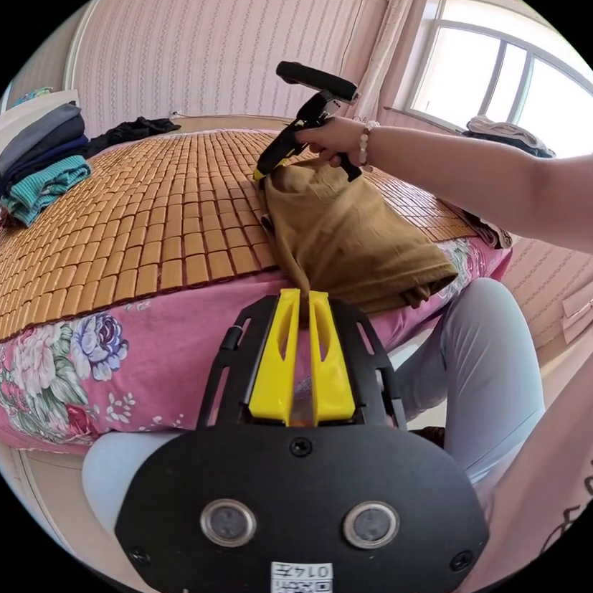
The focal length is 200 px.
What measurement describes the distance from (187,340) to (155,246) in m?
0.14

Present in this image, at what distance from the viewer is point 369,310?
0.22 metres

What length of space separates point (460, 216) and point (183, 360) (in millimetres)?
804

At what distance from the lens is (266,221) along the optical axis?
265 millimetres

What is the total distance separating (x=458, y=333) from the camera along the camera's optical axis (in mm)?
334

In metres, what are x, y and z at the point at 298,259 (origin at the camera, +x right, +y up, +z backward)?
(0.002, 0.041, -0.222)

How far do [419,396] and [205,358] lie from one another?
564 millimetres

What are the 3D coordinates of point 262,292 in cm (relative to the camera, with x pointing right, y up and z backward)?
(-3.4, 0.4, -19.9)

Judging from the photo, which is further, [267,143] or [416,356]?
[267,143]

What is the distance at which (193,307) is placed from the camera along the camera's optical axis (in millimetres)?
174

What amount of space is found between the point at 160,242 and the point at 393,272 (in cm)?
28.7

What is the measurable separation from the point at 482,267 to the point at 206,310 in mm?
630

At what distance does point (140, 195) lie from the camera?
282 mm

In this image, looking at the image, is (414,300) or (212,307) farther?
(414,300)

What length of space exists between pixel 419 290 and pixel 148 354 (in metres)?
0.29

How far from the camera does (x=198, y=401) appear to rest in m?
0.15

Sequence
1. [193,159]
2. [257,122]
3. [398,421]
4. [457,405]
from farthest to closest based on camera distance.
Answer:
[257,122], [193,159], [457,405], [398,421]

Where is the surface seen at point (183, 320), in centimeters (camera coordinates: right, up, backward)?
(-10.2, -2.3, -16.7)

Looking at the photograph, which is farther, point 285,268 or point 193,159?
point 193,159

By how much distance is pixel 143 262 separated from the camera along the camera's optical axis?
0.636 feet

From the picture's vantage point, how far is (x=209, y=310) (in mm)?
178

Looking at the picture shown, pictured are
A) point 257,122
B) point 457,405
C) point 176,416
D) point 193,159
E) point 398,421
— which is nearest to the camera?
point 398,421

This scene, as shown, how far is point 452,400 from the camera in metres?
0.29
